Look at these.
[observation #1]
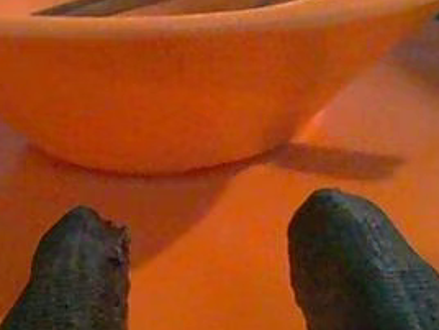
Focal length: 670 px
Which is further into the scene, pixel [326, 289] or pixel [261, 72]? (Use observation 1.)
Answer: Pixel [261, 72].
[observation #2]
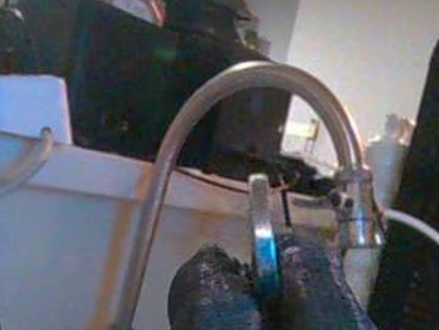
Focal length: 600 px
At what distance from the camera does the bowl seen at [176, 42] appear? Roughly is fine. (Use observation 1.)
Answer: 103mm.
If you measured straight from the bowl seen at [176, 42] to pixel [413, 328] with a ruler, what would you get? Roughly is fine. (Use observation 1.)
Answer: 56mm.
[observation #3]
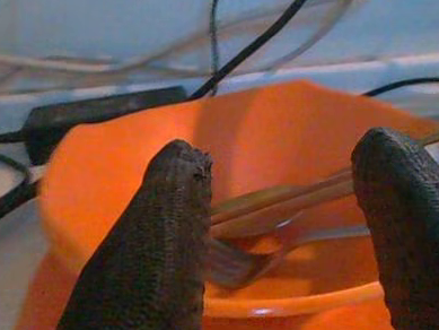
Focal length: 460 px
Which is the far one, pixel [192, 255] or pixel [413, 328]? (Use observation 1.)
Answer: Pixel [192, 255].
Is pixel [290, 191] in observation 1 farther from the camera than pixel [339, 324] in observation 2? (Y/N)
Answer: Y.
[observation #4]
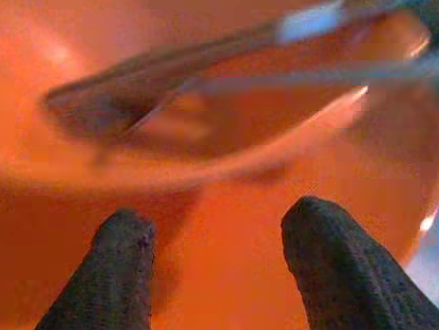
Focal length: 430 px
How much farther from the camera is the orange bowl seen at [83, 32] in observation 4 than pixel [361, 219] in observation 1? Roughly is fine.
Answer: 130mm.
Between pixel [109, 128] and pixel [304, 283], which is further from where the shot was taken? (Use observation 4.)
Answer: Pixel [109, 128].
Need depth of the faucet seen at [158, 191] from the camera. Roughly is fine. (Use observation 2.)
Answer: 513mm.
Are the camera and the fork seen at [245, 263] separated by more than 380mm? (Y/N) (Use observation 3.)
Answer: N.
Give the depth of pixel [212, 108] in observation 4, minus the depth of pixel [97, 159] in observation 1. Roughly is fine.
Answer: 45mm.
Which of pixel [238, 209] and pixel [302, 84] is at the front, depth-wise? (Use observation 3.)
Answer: Pixel [238, 209].
